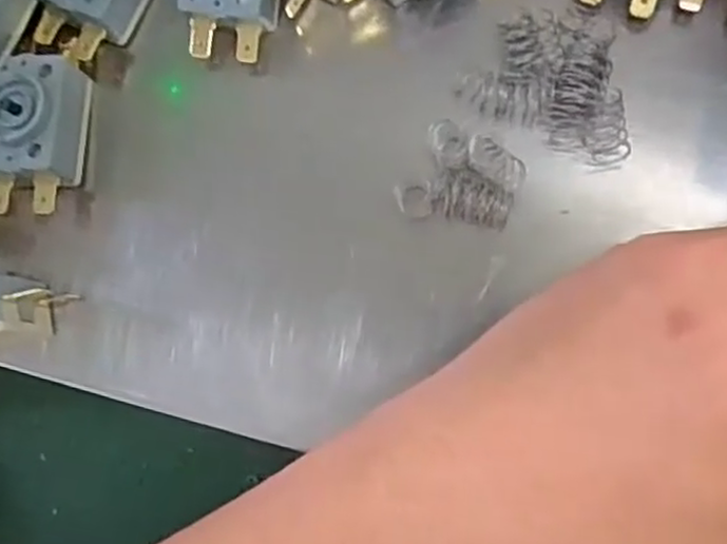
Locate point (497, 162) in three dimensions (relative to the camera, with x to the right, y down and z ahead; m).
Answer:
(0.037, -0.030, 0.208)

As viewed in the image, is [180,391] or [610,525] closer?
[610,525]

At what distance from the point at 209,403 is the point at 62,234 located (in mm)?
77

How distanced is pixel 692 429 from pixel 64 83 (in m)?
0.198

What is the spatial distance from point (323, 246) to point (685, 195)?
104mm

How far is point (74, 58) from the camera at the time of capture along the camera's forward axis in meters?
0.240

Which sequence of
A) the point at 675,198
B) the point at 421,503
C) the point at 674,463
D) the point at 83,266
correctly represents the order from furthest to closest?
the point at 83,266, the point at 675,198, the point at 421,503, the point at 674,463

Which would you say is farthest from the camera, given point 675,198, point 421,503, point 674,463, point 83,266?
point 83,266

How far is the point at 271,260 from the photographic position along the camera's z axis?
0.228 metres

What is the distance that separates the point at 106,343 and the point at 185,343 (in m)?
0.025

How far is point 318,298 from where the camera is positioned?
223 millimetres

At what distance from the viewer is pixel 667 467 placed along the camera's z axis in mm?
138

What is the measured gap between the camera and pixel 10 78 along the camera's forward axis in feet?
0.753

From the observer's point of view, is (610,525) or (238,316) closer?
(610,525)

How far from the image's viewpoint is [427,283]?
0.711ft

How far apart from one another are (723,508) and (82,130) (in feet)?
0.678

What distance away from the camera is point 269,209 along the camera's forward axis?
23.2cm

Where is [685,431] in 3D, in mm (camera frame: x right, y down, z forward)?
(57, 29, 135)

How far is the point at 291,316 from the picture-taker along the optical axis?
224mm

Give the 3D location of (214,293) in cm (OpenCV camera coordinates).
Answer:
(-4.4, 0.6, 22.9)

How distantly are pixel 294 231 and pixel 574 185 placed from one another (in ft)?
0.272

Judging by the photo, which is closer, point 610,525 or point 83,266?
point 610,525

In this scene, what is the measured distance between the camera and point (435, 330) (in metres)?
0.213
